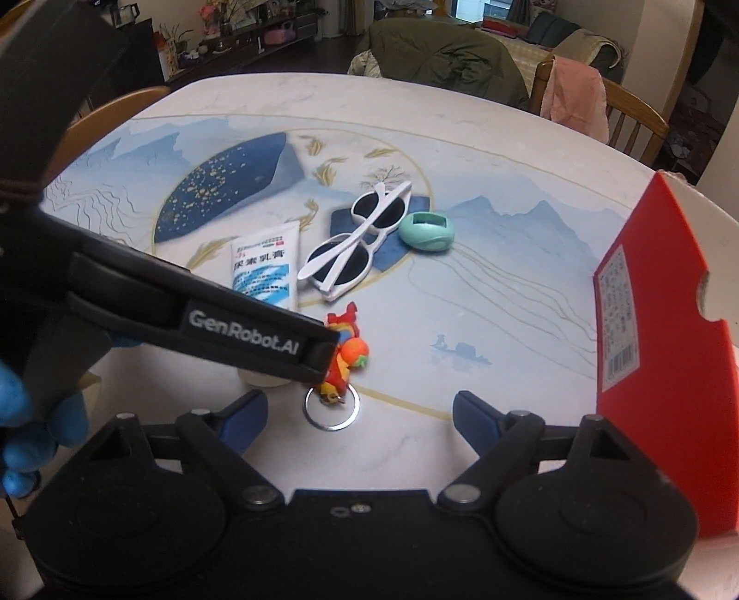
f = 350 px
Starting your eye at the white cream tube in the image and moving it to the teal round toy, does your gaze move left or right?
right
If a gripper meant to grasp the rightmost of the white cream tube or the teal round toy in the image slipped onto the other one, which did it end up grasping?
the white cream tube
